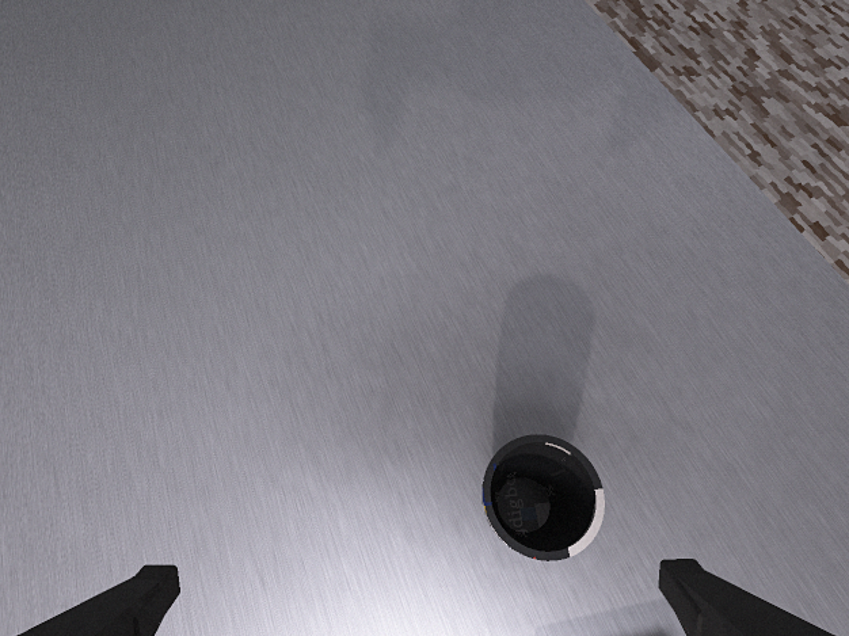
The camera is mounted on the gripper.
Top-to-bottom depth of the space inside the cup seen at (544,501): 2.3 in
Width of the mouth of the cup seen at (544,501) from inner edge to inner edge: 1.5 in
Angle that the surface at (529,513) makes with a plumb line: 90 deg
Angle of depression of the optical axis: 65 deg
